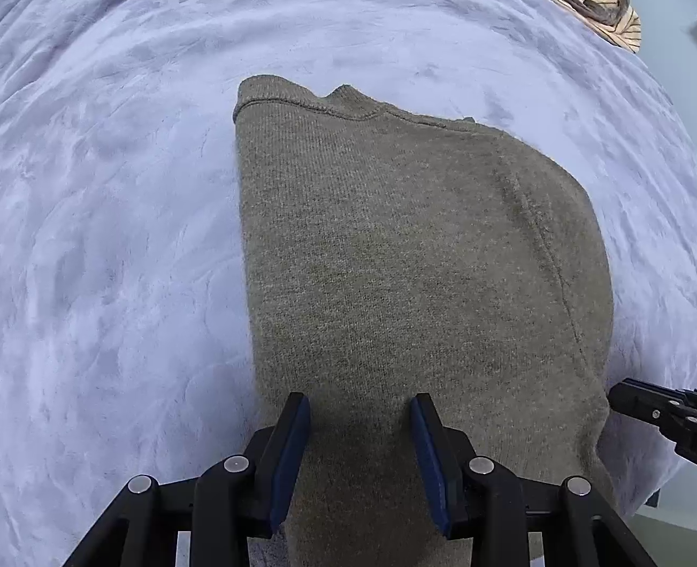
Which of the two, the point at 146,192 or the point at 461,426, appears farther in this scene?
the point at 146,192

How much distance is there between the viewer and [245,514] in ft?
0.193

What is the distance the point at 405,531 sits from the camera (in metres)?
0.118

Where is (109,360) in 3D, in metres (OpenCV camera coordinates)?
(-0.140, 0.040, 0.152)

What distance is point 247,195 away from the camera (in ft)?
0.491

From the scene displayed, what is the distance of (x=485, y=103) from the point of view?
0.268 meters

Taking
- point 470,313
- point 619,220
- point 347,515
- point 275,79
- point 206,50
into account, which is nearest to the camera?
point 347,515

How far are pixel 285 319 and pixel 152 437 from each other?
107 millimetres

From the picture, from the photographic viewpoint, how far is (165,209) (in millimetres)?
183

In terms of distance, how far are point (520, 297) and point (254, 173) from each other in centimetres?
14.7

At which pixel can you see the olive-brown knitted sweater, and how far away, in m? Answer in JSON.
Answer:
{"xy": [410, 284], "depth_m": 0.141}

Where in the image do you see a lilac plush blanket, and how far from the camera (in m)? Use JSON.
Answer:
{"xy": [89, 272], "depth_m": 0.163}

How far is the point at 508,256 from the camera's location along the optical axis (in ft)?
0.532

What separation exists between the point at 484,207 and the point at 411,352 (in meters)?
0.097

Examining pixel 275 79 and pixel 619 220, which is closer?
pixel 275 79

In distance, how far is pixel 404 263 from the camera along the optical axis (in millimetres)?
144

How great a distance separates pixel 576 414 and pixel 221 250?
23.1 centimetres

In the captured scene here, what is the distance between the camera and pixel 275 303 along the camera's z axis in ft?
0.440

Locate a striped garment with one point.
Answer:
(592, 0)

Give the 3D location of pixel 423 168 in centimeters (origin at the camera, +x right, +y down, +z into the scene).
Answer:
(4.2, -6.6, 17.7)
